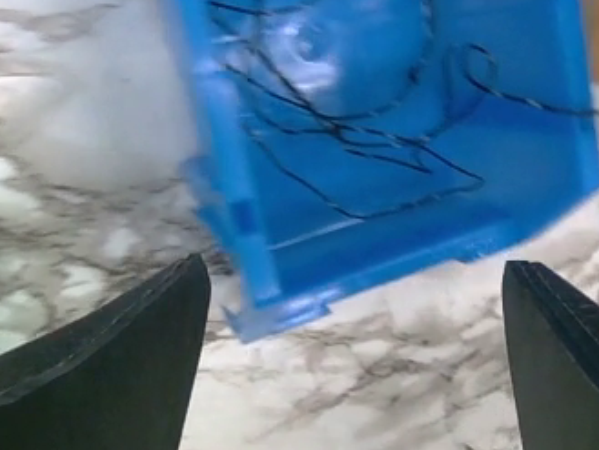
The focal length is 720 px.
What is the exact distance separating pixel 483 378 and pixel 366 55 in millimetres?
201

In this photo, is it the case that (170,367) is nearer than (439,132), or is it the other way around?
(170,367)

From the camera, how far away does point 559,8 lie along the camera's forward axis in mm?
258

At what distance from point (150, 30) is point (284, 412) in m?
0.20

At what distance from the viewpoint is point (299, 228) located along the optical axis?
356 millimetres

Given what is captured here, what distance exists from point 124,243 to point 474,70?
0.594ft

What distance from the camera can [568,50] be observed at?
0.26m

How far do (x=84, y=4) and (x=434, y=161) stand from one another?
182 millimetres

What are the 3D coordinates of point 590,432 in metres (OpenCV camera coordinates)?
(0.038, 0.027, 0.089)

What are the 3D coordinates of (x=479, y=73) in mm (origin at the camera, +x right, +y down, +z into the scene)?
(84, -71, 324)

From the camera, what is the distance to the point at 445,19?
33.8 centimetres

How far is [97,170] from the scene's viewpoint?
33.0cm

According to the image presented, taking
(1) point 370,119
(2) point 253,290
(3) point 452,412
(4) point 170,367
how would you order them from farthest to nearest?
(3) point 452,412, (1) point 370,119, (2) point 253,290, (4) point 170,367

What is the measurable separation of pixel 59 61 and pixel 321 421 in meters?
0.22

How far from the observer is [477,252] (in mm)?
332

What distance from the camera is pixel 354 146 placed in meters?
0.36

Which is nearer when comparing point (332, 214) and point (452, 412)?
point (332, 214)

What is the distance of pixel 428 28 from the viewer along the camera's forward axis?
13.88 inches

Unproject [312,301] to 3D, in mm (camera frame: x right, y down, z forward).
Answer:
(6, 32, 310)

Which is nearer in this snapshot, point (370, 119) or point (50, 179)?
point (50, 179)

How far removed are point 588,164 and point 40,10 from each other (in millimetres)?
236

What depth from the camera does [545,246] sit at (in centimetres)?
41.0

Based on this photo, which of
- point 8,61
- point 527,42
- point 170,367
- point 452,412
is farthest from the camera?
point 452,412
